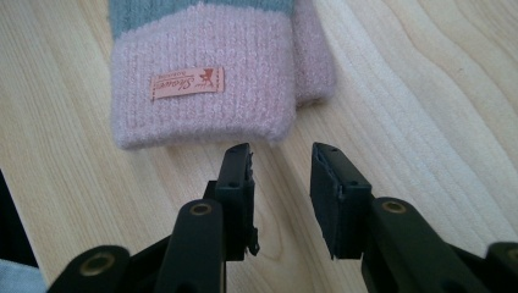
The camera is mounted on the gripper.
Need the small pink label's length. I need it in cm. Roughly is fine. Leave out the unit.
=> 3
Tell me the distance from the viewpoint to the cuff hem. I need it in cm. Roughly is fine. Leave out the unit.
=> 11
